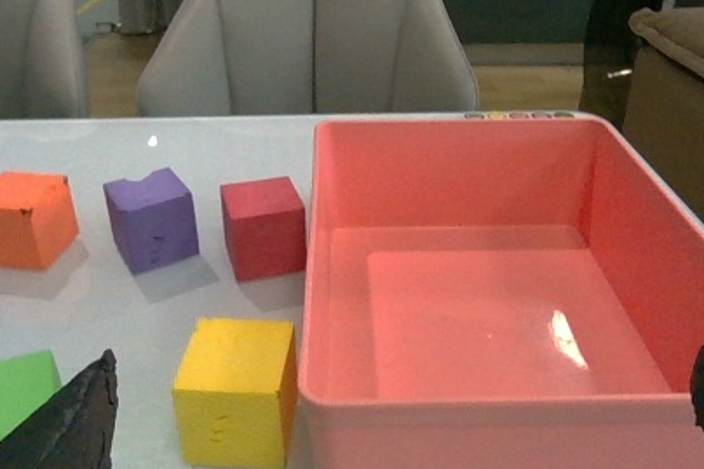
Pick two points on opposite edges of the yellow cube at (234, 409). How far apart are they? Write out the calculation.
True size: about 8.7 cm
Edges: (234, 318), (234, 468)
Size in pixels = 468 - 318 = 150 px
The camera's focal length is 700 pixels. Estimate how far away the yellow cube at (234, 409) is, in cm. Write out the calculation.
Distance from the camera = focal length * true size / size in pixels = 700 * 8.7 / 150 = 40.6 cm
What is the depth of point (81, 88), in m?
1.022
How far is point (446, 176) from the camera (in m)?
0.609
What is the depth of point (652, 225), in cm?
48.9
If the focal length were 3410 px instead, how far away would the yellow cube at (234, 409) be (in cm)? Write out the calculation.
Distance from the camera = focal length * true size / size in pixels = 3410 * 8.7 / 150 = 197.8 cm
